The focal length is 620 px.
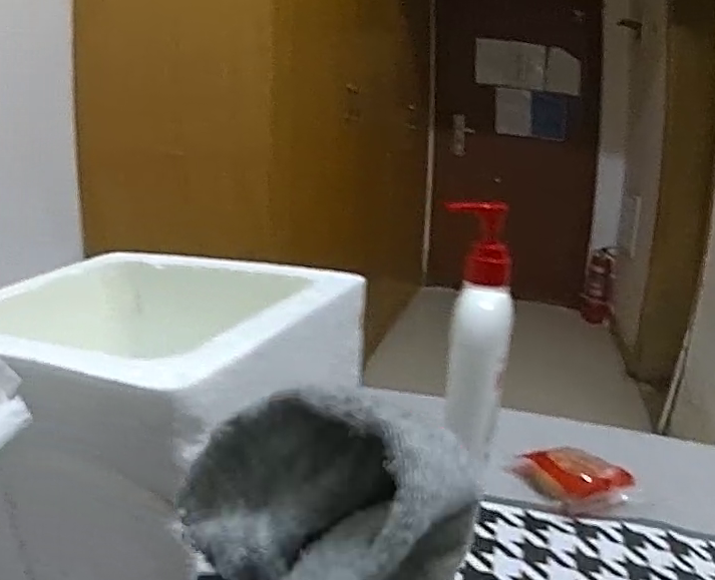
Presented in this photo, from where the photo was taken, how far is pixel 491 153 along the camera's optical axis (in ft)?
12.239

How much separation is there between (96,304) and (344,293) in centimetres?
16.0

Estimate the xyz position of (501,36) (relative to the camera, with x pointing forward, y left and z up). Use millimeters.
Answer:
(3537, -917, 1607)

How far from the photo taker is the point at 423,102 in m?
3.522

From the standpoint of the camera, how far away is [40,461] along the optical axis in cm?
20.9

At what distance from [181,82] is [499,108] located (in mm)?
2636

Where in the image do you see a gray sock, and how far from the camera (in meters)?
(320, 555), 0.094 meters

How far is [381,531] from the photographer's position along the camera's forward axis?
90 mm

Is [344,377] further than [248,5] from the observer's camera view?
No

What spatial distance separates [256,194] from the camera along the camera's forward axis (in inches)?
58.30

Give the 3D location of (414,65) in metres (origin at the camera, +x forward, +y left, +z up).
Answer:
(3.172, -0.331, 1.225)

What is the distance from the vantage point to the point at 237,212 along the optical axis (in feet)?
4.935

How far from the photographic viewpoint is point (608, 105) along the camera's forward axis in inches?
136.14

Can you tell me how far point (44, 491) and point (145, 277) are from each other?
17.5 cm

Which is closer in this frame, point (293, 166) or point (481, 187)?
point (293, 166)

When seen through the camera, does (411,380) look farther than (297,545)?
Yes

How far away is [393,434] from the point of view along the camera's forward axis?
0.092m

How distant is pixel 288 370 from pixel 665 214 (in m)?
2.707
